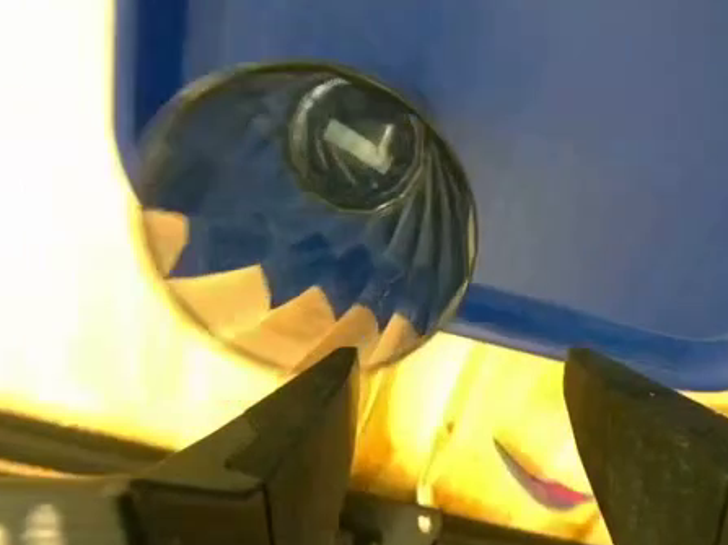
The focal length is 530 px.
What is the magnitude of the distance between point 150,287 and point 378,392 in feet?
0.438

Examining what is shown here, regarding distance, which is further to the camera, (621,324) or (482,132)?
(621,324)

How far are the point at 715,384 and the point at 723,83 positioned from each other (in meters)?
0.143

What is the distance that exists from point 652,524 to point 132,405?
1.016ft

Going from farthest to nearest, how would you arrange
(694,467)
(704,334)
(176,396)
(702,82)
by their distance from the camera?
(176,396)
(704,334)
(702,82)
(694,467)

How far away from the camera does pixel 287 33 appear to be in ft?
0.728

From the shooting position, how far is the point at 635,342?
0.831ft

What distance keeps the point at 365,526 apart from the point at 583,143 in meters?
0.249

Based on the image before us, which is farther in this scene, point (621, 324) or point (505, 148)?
point (621, 324)

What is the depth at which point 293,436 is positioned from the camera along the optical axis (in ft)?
0.222

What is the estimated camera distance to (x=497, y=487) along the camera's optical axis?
32.1 cm

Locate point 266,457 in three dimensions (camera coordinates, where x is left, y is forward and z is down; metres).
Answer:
(0.011, 0.062, 0.022)

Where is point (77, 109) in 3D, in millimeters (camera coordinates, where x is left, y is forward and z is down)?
(126, 249, -72)

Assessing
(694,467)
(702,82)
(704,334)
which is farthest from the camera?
(704,334)

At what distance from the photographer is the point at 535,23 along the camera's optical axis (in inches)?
8.17

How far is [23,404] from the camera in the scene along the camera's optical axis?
0.330 m

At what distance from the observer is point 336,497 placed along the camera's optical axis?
88mm

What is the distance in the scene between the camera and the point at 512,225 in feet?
0.803

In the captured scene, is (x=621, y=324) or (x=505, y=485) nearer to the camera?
(x=621, y=324)

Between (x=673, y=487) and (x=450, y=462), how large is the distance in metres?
0.266

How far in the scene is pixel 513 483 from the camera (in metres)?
0.318

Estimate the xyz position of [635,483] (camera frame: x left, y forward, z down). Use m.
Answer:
(-0.041, 0.074, 0.032)

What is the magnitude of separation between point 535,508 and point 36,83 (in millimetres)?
353
